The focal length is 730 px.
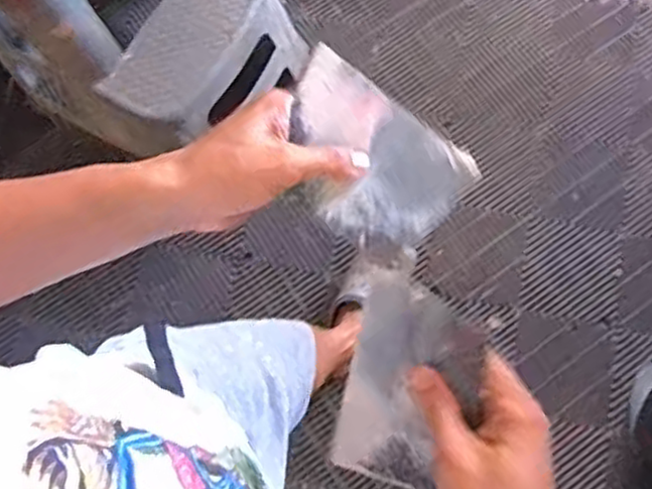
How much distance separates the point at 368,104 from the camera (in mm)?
503

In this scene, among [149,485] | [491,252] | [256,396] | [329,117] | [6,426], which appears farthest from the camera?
[491,252]

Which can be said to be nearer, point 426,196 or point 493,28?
point 426,196

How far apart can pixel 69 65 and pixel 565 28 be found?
111.8 centimetres

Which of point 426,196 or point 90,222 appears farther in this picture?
point 426,196

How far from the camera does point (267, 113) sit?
0.484 meters

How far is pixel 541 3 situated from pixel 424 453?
4.837 ft

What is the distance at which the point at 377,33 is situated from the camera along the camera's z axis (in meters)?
1.706

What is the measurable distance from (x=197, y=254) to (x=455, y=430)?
3.721 feet

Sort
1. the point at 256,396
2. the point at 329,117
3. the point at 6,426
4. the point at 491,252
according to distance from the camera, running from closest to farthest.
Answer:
the point at 6,426 < the point at 329,117 < the point at 256,396 < the point at 491,252

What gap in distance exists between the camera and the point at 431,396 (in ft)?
1.576

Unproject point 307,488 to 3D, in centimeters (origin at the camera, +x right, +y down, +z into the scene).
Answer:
(-3.0, 46.4, 149.7)

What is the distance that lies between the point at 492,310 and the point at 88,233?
1.195 metres

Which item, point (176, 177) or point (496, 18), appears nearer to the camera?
point (176, 177)

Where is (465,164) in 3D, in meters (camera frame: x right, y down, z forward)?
(0.102, -0.059, 0.526)

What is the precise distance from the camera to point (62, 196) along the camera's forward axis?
45.4 centimetres

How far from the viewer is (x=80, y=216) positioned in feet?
1.478

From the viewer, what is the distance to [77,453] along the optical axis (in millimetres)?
349

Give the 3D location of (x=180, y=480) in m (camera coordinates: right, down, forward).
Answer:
(-0.082, 0.133, 0.450)

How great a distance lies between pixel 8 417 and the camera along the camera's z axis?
0.331 m

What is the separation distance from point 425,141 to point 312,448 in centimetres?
108.7

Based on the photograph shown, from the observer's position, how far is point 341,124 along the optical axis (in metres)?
0.497

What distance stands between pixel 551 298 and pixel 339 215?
3.767ft
